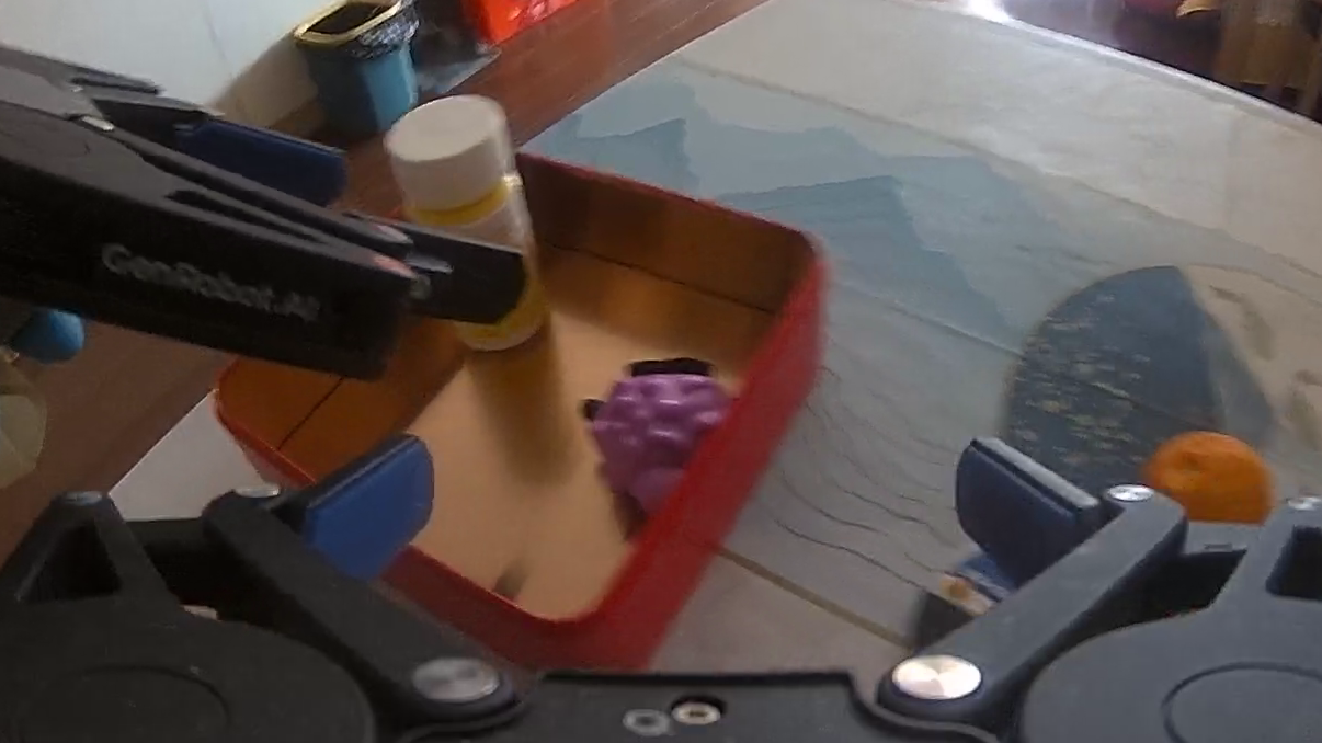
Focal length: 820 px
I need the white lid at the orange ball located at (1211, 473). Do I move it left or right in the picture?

right

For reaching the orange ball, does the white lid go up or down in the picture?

down

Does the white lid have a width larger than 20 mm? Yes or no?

Yes.

